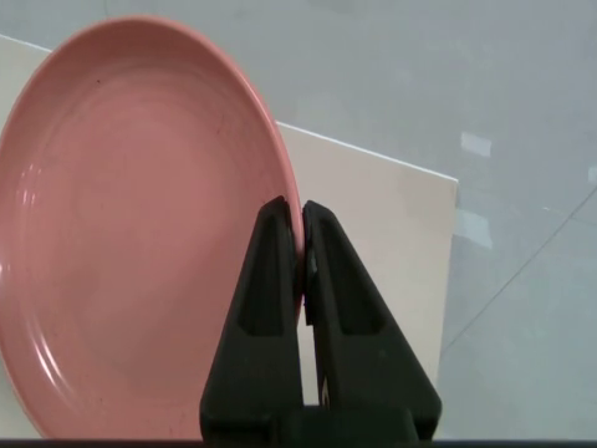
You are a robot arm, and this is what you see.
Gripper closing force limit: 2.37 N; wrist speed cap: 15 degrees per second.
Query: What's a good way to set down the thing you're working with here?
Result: Lower it gently, base first, then release.
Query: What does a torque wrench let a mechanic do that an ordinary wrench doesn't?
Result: It lets them tighten a bolt to a specific, measured torque.
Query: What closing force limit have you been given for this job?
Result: The closing force limit is 2.37 N.
Query: Seen from the camera, which is farther off, point (x=560, y=141) or the plate at pixel (x=121, y=249)? Format: JSON
Result: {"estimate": "point (x=560, y=141)"}
Query: Point (x=0, y=253) closer than 40 cm to the lens? Format: JSON
Result: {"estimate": true}
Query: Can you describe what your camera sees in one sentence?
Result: A pink, round, shallow dish is held by its rim between two black gripper fingers, above a cream-colored flat sheet or board on a glossy grey surface.
